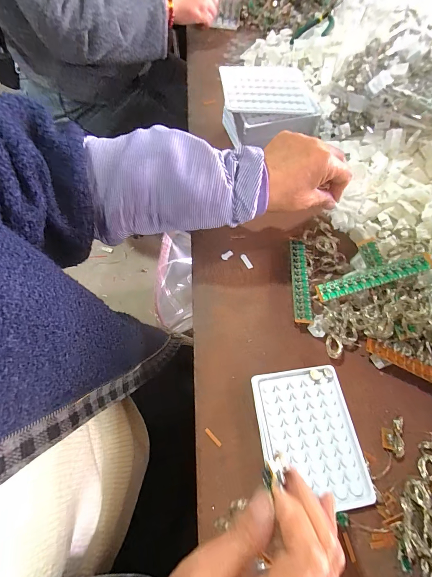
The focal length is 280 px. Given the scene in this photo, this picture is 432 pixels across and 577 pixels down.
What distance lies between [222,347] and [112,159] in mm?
238

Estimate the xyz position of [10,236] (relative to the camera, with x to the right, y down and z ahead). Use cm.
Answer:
(-14.9, -3.8, 20.4)

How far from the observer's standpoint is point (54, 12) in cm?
45.7

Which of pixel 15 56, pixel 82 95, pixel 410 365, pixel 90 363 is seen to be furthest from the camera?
pixel 82 95

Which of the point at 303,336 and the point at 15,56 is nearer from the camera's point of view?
the point at 303,336

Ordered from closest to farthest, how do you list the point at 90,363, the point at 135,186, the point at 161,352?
the point at 90,363, the point at 135,186, the point at 161,352

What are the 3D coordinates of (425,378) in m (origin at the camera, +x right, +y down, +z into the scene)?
(0.232, 0.099, 0.312)

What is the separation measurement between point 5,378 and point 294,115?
48.9cm

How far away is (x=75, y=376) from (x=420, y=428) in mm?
367

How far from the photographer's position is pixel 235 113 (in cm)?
42.5

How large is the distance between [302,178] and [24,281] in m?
0.271

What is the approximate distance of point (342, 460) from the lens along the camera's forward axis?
0.287 m

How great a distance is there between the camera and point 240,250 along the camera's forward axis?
1.337 ft

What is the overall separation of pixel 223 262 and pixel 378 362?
229mm

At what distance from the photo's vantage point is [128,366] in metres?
0.327

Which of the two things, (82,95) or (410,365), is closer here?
(410,365)

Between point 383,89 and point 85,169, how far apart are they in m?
0.388

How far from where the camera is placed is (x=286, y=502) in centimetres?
17.5

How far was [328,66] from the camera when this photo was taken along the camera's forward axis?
0.575 metres

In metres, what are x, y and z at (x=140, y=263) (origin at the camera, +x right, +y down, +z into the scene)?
(-0.326, -0.107, 1.211)

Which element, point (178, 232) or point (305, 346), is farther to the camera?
point (178, 232)

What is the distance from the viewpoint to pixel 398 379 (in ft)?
1.116

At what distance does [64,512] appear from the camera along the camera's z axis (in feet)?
0.777
